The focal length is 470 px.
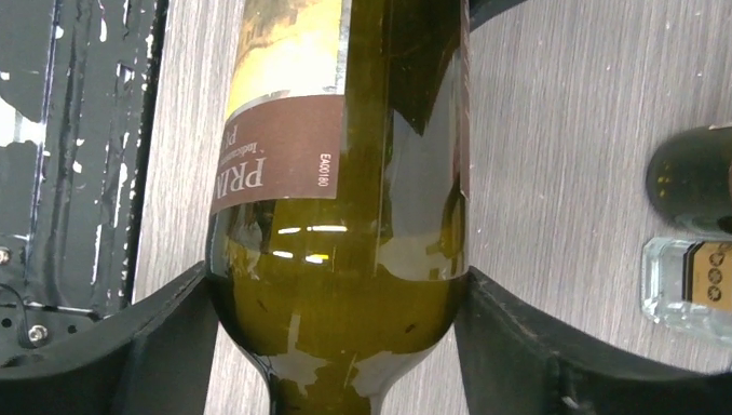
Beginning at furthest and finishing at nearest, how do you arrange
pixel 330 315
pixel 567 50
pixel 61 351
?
pixel 567 50
pixel 330 315
pixel 61 351

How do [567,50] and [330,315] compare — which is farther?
[567,50]

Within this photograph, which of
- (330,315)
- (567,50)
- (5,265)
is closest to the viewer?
(330,315)

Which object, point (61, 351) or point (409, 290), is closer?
point (61, 351)

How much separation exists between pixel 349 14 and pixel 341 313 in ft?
0.238

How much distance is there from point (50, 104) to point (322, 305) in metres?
0.279

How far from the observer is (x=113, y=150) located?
29.3 centimetres

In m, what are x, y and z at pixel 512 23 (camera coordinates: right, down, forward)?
(0.101, -0.127, 0.328)

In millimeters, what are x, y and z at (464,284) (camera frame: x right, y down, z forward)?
(26, 21, 126)

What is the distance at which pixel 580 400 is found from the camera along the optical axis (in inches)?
2.69

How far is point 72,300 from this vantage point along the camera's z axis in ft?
0.956

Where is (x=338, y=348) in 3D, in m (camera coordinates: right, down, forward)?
(-0.006, 0.032, 0.105)

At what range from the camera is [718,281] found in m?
0.279

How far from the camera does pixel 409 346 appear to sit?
111mm

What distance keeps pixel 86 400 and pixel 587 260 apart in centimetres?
34.0

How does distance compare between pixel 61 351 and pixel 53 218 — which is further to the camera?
pixel 53 218

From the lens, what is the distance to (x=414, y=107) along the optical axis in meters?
0.116

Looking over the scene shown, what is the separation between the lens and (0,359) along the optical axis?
276mm

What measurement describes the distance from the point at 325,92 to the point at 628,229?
309 mm

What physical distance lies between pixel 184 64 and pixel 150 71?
0.022 metres

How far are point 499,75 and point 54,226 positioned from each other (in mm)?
312

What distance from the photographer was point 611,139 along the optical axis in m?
0.340

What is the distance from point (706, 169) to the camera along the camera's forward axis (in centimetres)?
29.2
